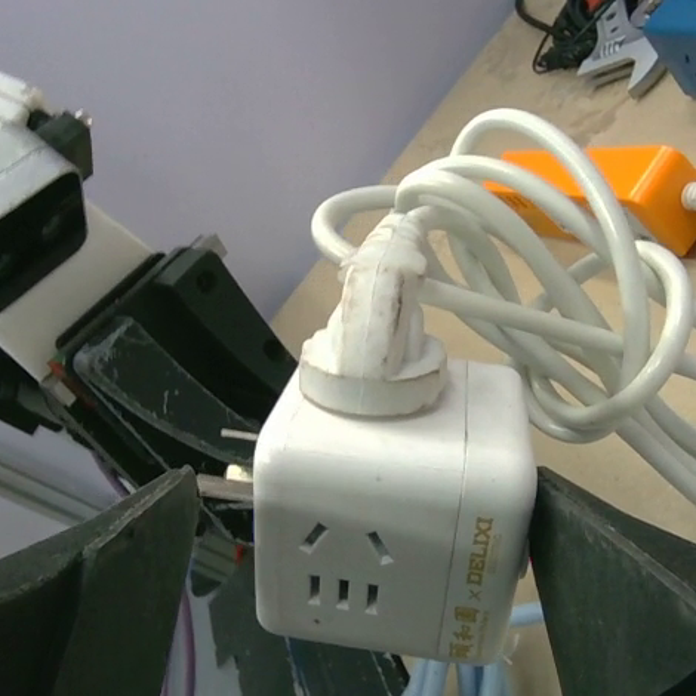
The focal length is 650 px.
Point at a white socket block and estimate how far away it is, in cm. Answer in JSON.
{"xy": [393, 495], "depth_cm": 12.2}
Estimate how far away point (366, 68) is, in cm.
69.5
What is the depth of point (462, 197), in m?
0.154
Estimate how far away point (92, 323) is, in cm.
20.4
